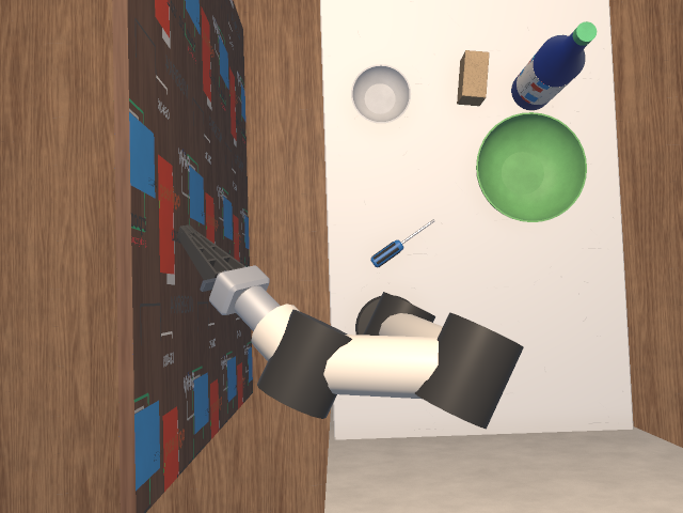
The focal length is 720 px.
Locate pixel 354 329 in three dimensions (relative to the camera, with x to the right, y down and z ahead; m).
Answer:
(0.025, 0.135, 1.325)

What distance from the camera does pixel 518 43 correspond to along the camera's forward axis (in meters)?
1.358

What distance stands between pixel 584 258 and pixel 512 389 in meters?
0.278

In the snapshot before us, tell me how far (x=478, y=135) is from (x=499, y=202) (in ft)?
0.447

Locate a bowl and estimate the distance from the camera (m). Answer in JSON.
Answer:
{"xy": [531, 167], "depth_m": 1.340}

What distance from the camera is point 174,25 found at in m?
1.243

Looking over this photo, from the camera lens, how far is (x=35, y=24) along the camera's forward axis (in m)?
2.244

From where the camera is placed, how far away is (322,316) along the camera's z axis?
2196 mm

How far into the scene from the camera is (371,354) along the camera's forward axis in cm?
81.3

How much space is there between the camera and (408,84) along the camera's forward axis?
4.313ft

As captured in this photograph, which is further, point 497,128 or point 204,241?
point 497,128

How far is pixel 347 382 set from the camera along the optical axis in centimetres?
81.9

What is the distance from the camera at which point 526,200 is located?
4.377ft

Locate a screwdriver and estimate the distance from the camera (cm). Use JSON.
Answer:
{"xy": [393, 249], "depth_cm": 131.1}

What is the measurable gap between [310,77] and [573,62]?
4.038 ft

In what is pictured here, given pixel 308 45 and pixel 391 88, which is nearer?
pixel 391 88

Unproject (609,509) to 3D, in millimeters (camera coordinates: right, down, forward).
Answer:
(317, 298, 845)

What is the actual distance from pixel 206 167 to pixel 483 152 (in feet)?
1.907

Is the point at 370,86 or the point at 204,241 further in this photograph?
the point at 370,86

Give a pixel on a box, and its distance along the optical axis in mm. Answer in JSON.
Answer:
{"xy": [473, 78], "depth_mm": 1293}
